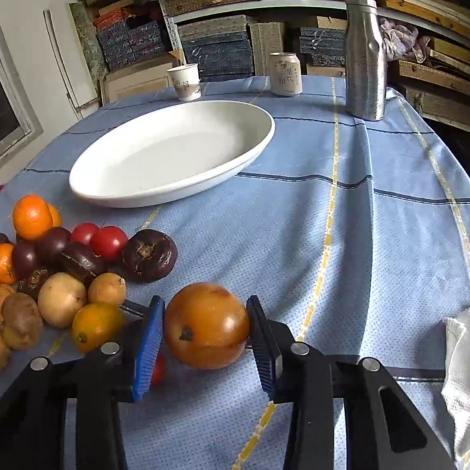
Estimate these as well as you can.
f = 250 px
closest to lens, the yellow-orange fruit at pixel <97, 325> or the metal bottle at pixel <364, 58>	the yellow-orange fruit
estimated width of the large orange-brown persimmon at pixel <207, 325>	3.9 cm
camera depth of the can at pixel <285, 74>	36.8 cm
depth order the large orange-brown persimmon at pixel <207, 325> vs the paper cup at pixel <185, 83> - farther	the paper cup
the orange at pixel <32, 216> observed depth	18.9 cm
